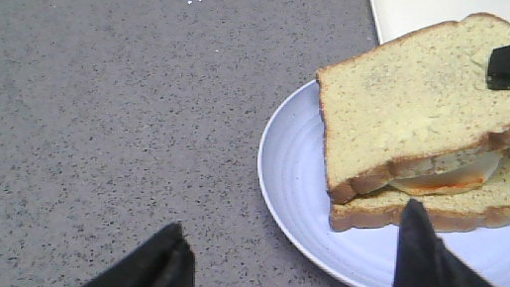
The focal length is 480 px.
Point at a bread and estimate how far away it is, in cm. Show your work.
Pixel: (409, 109)
Endpoints: (401, 37), (442, 171)
Span in the image = sqrt((442 - 401)**2 + (171 - 37)**2) = 140 px
Actual span ~ 9.2 cm
Distance = focal length * actual span / span in the image = 480 * 9.2 / 140 = 31.5 cm
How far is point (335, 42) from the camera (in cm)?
49.8
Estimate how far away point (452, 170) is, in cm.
32.1
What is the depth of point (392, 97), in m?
0.331
